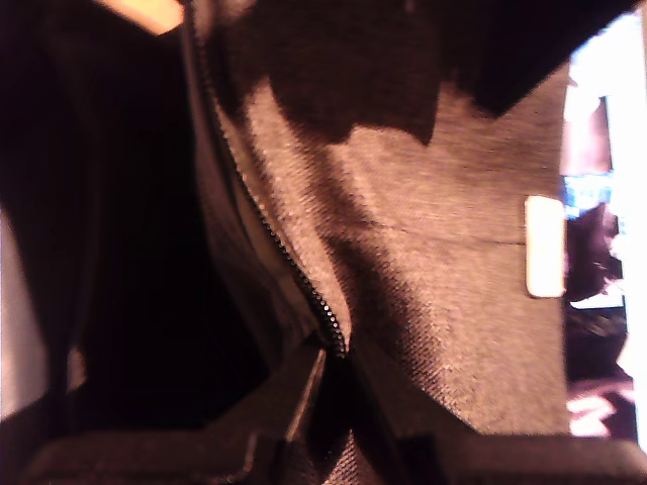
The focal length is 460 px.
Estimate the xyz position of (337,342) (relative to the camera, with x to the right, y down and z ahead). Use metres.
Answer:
(0.002, 0.024, 0.113)

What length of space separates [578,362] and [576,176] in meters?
0.210

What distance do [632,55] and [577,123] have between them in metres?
0.093

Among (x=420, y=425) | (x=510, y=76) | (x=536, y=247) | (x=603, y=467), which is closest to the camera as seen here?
(x=603, y=467)

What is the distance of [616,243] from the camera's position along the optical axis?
51.1 centimetres

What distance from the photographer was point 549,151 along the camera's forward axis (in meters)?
0.209

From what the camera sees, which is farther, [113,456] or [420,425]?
[420,425]

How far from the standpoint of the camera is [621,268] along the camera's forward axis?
1.675ft

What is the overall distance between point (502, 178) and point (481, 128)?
2.5 cm

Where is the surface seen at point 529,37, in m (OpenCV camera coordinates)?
(0.056, -0.058, 0.128)

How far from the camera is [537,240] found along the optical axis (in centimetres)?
21.4

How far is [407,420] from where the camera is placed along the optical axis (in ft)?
0.267

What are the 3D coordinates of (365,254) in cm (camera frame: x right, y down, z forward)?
(1.1, 0.3, 14.4)

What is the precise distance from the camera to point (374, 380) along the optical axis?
9.7 cm

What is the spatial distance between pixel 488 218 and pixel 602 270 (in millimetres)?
392

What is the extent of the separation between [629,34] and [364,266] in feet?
1.747

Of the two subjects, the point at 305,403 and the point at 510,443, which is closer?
the point at 510,443

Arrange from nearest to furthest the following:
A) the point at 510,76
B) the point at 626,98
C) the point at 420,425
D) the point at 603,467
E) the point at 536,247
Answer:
the point at 603,467, the point at 420,425, the point at 510,76, the point at 536,247, the point at 626,98

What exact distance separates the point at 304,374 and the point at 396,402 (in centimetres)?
2.1

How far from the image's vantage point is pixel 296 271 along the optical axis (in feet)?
0.367

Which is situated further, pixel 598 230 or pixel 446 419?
pixel 598 230

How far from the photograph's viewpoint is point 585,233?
516 millimetres

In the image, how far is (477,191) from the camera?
199 mm
